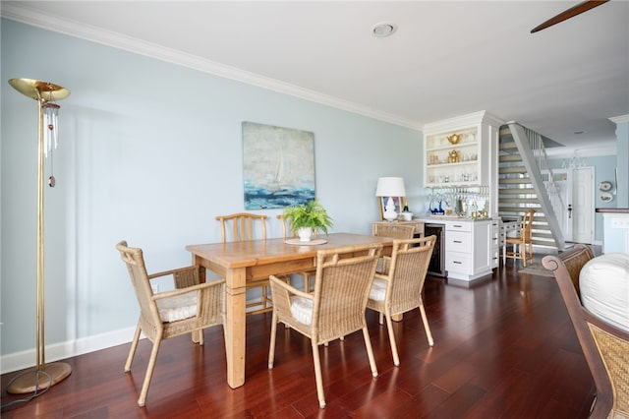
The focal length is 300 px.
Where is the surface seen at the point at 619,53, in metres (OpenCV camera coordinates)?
(2.82, -1.44, 2.79)

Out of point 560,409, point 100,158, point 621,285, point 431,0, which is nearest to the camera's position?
point 621,285

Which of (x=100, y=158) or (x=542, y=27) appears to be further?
(x=100, y=158)

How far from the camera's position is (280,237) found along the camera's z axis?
11.0 feet

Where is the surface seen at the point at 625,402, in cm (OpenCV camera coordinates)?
(117, 73, 114)

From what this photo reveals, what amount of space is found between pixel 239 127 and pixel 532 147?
5885 millimetres

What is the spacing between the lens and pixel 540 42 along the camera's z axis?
255 centimetres

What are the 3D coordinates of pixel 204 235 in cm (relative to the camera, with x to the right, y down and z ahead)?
(-104, 25, 287)

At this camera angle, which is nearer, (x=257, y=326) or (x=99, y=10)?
(x=99, y=10)

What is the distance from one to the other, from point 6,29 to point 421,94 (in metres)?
3.85

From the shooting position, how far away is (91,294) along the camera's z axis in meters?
2.34

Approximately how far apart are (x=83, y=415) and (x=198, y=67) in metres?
2.72

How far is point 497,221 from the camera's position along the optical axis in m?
4.78

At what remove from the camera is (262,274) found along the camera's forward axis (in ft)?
6.59

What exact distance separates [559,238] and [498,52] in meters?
5.14

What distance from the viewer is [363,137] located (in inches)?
171

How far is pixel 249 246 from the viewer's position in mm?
2557

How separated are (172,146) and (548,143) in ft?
26.9

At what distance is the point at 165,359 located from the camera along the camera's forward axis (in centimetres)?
220

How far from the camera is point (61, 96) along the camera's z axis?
1.98 meters

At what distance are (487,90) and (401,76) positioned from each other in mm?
1256

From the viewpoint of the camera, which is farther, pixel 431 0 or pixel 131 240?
pixel 131 240

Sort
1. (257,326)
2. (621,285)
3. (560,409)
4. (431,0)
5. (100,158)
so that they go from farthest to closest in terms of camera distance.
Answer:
(257,326), (100,158), (431,0), (560,409), (621,285)
